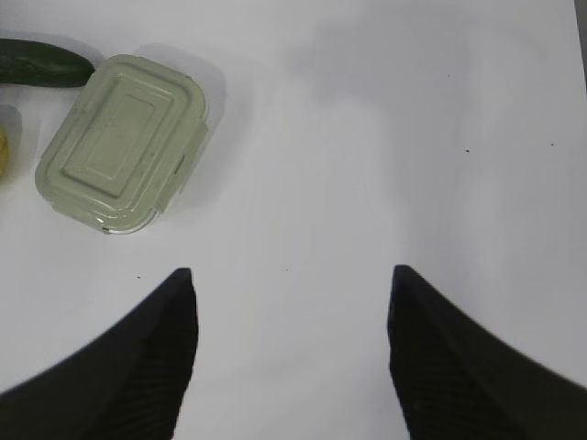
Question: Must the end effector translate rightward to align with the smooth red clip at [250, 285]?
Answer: I can't answer that: there isn't a smooth red clip in the photo.

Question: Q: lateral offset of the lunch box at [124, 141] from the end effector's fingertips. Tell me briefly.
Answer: Best guess: 130 millimeters to the left.

